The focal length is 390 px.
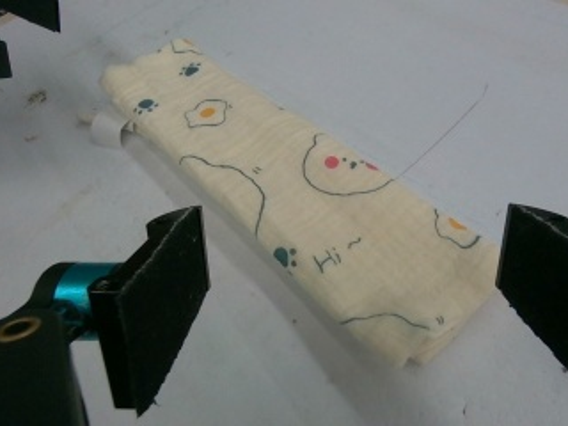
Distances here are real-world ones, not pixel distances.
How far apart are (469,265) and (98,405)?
182 millimetres

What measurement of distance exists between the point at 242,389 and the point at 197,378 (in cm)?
2.3

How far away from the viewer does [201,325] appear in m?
0.20

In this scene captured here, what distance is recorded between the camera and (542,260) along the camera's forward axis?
8.2cm

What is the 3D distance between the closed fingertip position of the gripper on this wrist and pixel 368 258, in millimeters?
69

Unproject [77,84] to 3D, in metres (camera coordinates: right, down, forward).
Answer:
(-0.181, -0.113, 0.350)

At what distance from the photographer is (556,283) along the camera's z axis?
7.8 cm

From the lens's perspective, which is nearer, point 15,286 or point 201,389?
point 201,389

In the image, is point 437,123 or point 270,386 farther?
point 437,123

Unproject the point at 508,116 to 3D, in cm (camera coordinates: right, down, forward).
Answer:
(13.9, -6.0, 22.7)

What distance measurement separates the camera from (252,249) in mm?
215

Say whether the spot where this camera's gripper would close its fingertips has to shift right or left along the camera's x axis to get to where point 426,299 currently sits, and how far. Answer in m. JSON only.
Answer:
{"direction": "right", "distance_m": 0.043}

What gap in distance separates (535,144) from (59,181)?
1.022 feet

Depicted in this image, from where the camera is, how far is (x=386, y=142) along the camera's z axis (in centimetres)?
23.7

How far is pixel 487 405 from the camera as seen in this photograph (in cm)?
14.9

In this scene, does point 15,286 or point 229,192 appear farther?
point 15,286

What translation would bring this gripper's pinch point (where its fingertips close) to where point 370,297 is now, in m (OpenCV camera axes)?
(0.020, 0.029, 0.050)

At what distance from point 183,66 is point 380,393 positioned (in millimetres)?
255

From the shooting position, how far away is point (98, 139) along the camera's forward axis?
293 mm

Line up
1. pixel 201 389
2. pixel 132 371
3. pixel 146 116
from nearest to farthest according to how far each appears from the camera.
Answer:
pixel 132 371 → pixel 201 389 → pixel 146 116

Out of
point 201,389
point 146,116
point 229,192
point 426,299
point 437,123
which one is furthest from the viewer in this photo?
point 146,116

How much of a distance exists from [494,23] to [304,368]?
280 mm

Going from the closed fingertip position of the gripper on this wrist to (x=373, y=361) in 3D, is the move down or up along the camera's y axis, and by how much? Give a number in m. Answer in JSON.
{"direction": "down", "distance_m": 0.060}

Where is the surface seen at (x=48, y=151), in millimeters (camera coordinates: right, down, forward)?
(-178, -47, 305)

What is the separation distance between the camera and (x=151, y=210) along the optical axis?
24.8 cm

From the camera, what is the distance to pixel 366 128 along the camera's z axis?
24.6cm

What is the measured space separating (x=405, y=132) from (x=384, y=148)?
0.02 m
